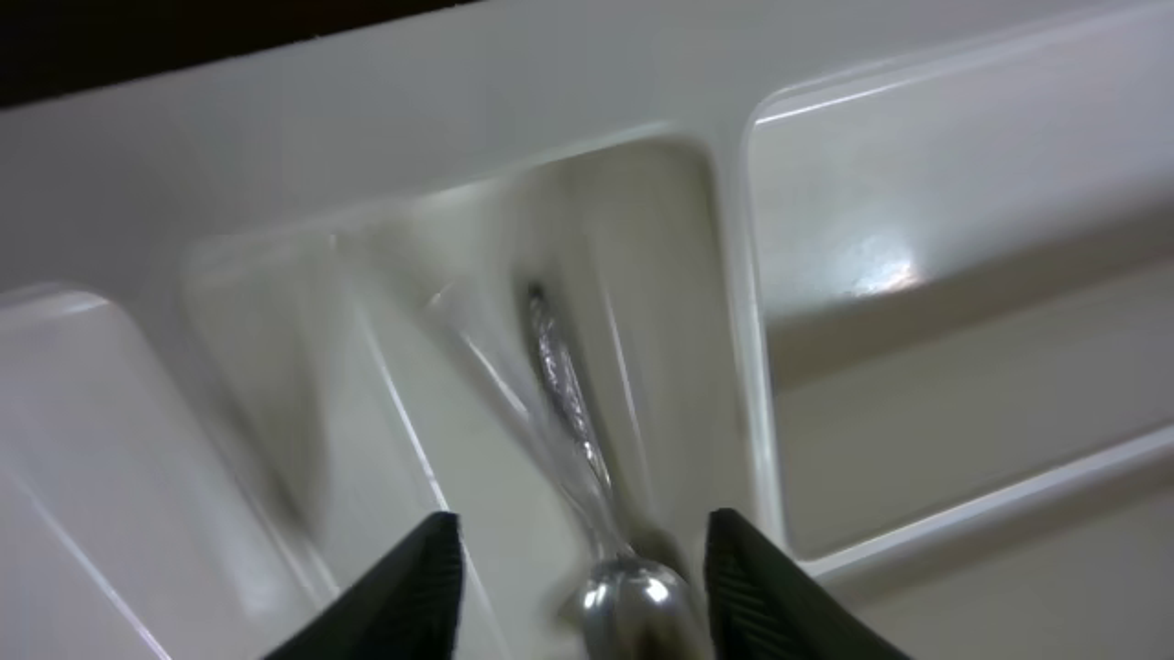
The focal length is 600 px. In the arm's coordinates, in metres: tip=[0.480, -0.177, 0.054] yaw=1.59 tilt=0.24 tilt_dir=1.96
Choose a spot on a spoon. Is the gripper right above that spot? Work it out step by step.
Spoon: pixel (558, 396)
Spot straight below the gripper: (533, 379)
Error right in the picture ≈ 0.006 m
Error up in the picture ≈ -0.006 m
Picture right, in the arm's axes = (cos(yaw), sin(yaw)) = (cos(1.59), sin(1.59)) = (-0.019, 1.000)
Picture up, in the arm's axes = (-sin(yaw), cos(yaw)) = (-1.000, -0.019)
Move = error right * picture right + error up * picture up = 0.006 * (-0.019, 1.000) + (-0.006) * (-1.000, -0.019) = (0.006, 0.006) m
Target = tip + move = (0.480, -0.177) + (0.006, 0.006) = (0.486, -0.171) m
Distance to move = sqrt(0.006^2 + 0.006^2) = 0.008 m
Lined up (within 0.02 m)? 0.008 < 0.02, so yes
